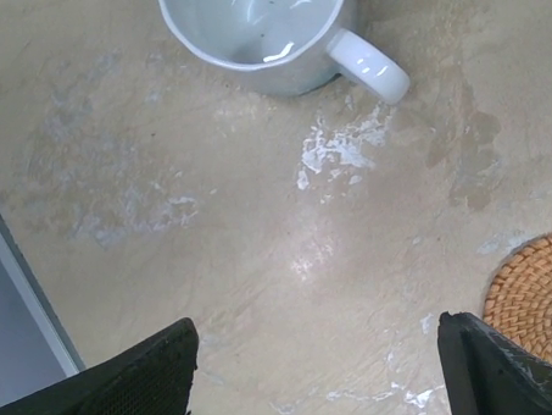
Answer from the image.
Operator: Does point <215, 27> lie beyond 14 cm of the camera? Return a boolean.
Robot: true
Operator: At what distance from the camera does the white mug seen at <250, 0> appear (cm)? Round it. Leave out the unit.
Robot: 32
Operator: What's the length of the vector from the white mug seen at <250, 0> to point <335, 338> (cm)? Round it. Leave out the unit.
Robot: 21
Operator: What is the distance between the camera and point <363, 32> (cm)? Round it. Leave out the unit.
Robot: 31
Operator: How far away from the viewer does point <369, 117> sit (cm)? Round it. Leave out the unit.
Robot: 32
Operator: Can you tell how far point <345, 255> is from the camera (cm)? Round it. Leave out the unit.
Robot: 32
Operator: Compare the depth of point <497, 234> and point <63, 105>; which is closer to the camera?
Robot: point <497, 234>
